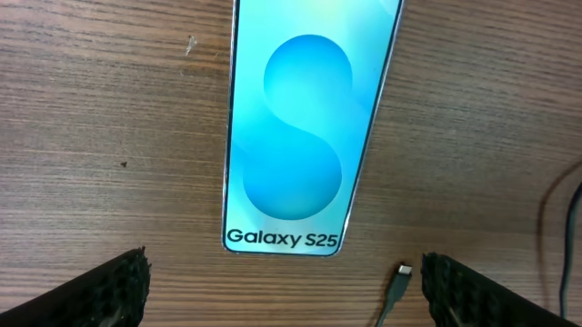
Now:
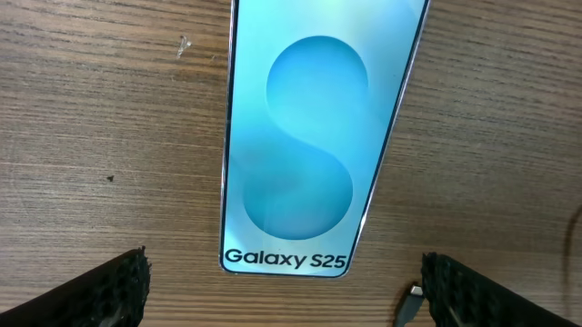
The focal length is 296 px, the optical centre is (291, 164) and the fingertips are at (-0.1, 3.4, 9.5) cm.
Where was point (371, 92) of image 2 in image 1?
[355, 83]
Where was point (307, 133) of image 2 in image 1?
[300, 120]
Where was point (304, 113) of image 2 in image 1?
[297, 102]
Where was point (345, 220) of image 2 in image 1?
[335, 200]
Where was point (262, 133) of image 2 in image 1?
[261, 120]
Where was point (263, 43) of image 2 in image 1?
[261, 41]
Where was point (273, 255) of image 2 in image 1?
[271, 235]
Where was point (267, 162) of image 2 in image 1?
[265, 147]
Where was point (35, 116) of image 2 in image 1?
[59, 108]
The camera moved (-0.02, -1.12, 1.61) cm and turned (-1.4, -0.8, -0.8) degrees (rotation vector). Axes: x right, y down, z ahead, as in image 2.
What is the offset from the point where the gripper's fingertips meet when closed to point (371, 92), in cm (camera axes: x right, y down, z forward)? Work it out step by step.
In image 1: (355, 83)
Lens distortion: small
Corrected for the turn = (355, 83) rotated by (1.4, 0.8, 0.8) degrees = (361, 76)
Disparity in y = 76 - 92 = -16 px
Pixels from centre = 76 - 164 = -88 px
Depth = (focal length * move down - pixels from centre * move ahead) / disparity = (296 * (-1.12) - (-88) * 1.61) / (-16) = (-331.52 - (-141.68)) / (-16) = -189.84 / (-16) = 11.9 cm
Right of the camera = (x - centre x) * depth / focal length = (371 - 291) * 11.9 / 296 = 3.2 cm
Down from the camera = (y - centre y) * depth / focal length = (92 - 164) * 11.9 / 296 = -2.9 cm
From the fingertips = (right, down, depth) - fingertips = (3.2, -2.9, 11.9) - (-0.1, 3.4, 9.5) = (3.3, -6.3, 2.4) cm
If I closed now, would that point be between the fingertips? no
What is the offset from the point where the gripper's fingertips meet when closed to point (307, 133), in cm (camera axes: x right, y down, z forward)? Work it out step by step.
In image 1: (300, 120)
Lens distortion: small
Corrected for the turn = (300, 120) rotated by (1.4, 0.8, 0.8) degrees = (305, 113)
Disparity in y = 113 - 133 = -20 px
Pixels from centre = 113 - 164 = -51 px
Depth = (focal length * move down - pixels from centre * move ahead) / disparity = (296 * (-1.12) - (-51) * 1.61) / (-20) = (-331.52 - (-82.11)) / (-20) = -249.41 / (-20) = 12.5 cm
Right of the camera = (x - centre x) * depth / focal length = (307 - 291) * 12.5 / 296 = 0.7 cm
Down from the camera = (y - centre y) * depth / focal length = (133 - 164) * 12.5 / 296 = -1.3 cm
From the fingertips = (right, down, depth) - fingertips = (0.7, -1.3, 12.5) - (-0.1, 3.4, 9.5) = (0.8, -4.7, 3.0) cm
If I closed now, would that point be between the fingertips? no
